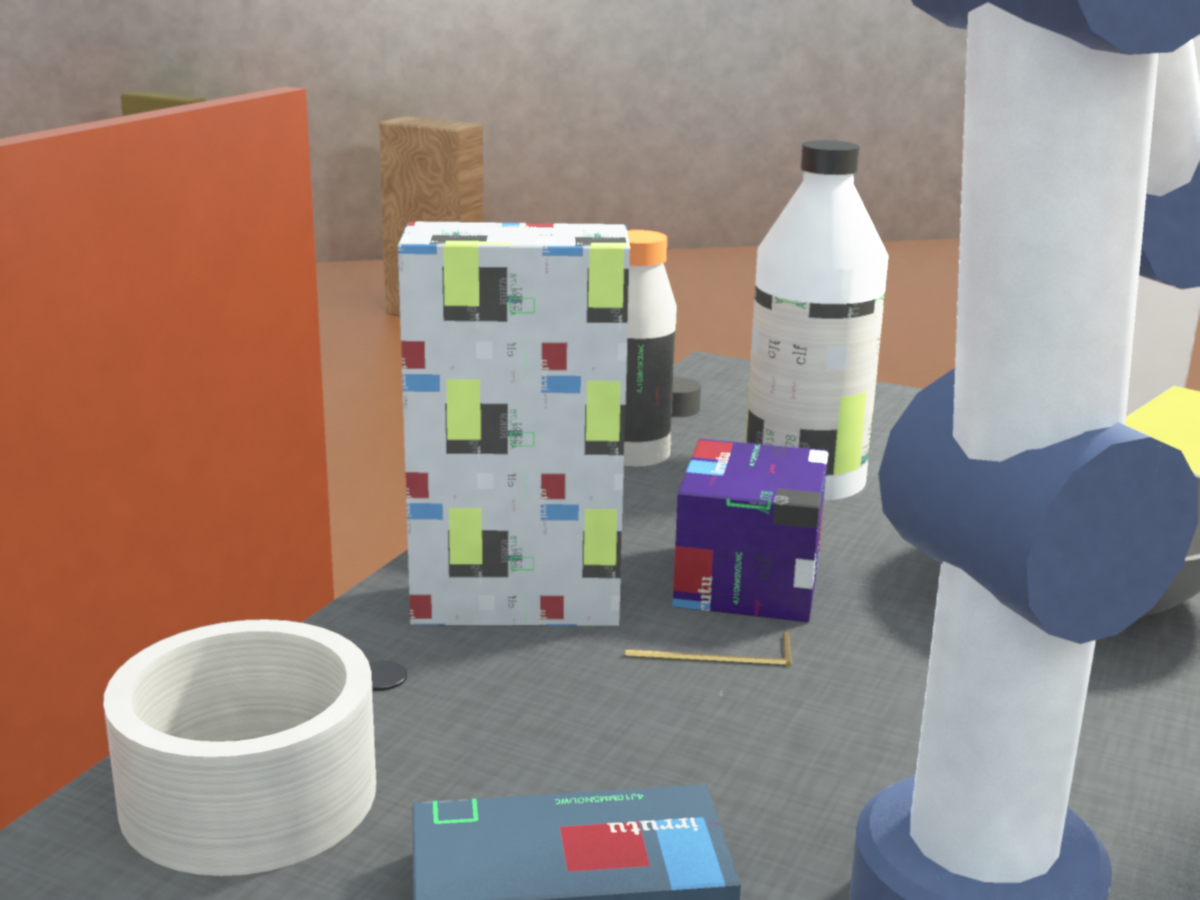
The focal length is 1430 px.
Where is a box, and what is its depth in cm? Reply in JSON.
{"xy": [749, 529], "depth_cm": 65.3}
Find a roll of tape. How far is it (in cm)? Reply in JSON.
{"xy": [244, 781], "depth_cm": 47.7}
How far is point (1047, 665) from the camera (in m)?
0.412
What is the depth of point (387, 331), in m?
3.132
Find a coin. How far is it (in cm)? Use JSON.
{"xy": [387, 675], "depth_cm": 61.0}
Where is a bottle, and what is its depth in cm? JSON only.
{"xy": [819, 321], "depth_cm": 75.6}
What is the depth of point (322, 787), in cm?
49.4
